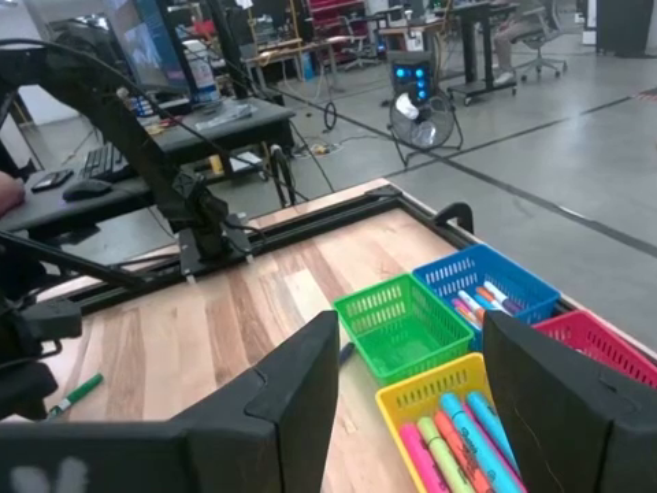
Question: What's the straight distance from pixel (293, 414) over to pixel (318, 143)? (Unit: metres) Return JSON.
Answer: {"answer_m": 4.31}

Question: Range to pixel (318, 143)? (Unit: metres) Return JSON.
Answer: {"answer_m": 4.25}

Question: quick q: pixel (277, 37) under 10 meters from the cam? Return JSON.
Answer: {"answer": true}

Question: Range to pixel (653, 106)? (Unit: metres) Return JSON.
Answer: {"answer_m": 3.47}

